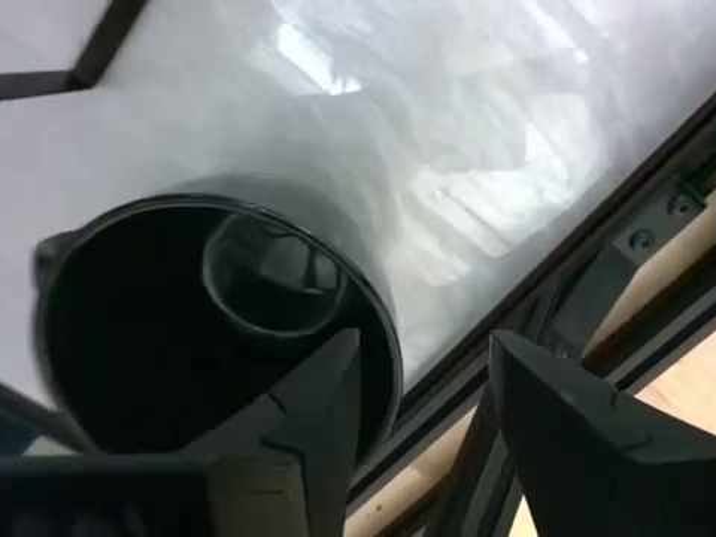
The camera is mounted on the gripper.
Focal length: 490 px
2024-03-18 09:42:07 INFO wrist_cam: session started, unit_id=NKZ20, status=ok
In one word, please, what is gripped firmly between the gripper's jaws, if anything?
Nothing
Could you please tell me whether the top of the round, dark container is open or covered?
Open
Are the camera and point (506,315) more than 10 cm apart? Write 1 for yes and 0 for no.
1
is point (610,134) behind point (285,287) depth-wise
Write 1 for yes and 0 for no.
0
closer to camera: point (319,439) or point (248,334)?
point (319,439)
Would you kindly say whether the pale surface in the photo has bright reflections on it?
Yes, the pale surface shows bright reflections.
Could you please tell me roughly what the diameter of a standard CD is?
About 12 centimetres
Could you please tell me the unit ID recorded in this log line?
NKZ20
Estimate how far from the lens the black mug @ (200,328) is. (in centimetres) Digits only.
22.6
